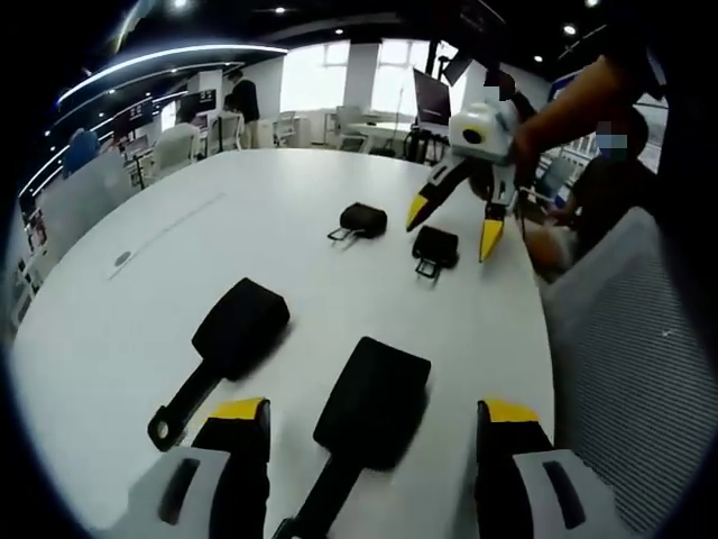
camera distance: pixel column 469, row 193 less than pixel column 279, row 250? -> No.
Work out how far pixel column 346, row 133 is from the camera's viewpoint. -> 1.867m.
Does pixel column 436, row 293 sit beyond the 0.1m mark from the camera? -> Yes.
